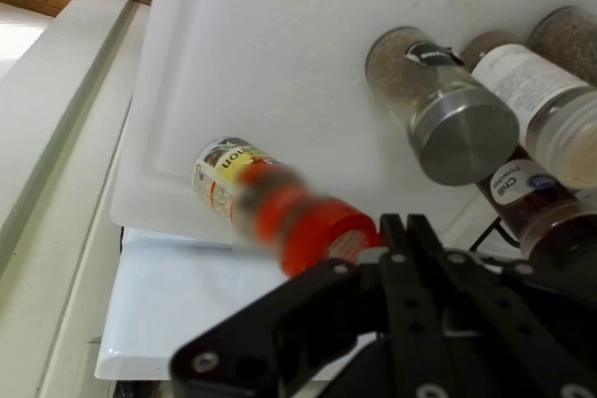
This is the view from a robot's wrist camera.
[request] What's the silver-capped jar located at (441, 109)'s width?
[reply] 39 mm
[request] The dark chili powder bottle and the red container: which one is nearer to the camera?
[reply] The red container
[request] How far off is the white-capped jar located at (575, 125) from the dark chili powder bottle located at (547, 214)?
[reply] 71 mm
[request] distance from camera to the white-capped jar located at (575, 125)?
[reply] 178 mm
